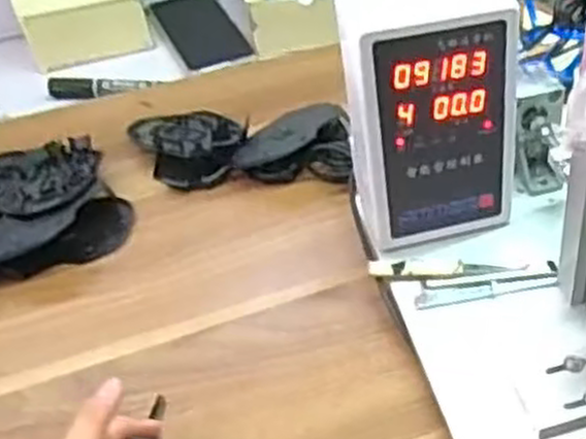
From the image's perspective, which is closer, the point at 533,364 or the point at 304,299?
the point at 533,364

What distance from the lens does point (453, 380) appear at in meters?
0.511

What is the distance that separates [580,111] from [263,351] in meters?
0.293

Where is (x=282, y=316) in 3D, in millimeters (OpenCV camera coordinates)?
(-5, 75, 625)

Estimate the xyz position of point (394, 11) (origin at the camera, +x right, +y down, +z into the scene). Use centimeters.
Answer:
(6.7, -12.7, 52.6)

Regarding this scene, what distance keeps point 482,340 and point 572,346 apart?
6.1cm

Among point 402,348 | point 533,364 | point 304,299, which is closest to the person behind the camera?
point 533,364

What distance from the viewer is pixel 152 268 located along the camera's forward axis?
682 mm

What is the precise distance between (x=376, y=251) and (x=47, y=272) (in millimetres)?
258

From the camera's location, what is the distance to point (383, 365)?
56.9 centimetres

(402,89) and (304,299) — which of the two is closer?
(402,89)

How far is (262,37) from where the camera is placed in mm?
946

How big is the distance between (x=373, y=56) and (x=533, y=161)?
0.670 ft

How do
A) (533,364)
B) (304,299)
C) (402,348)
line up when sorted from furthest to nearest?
(304,299), (402,348), (533,364)

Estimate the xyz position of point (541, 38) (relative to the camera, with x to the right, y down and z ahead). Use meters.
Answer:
(0.202, -0.145, 0.654)

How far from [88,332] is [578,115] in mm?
396

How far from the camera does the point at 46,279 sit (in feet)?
2.235

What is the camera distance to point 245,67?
35.03 inches

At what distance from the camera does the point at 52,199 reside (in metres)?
0.725

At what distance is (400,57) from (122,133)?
0.365m

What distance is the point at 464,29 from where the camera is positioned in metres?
0.523

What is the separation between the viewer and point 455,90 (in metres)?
0.547
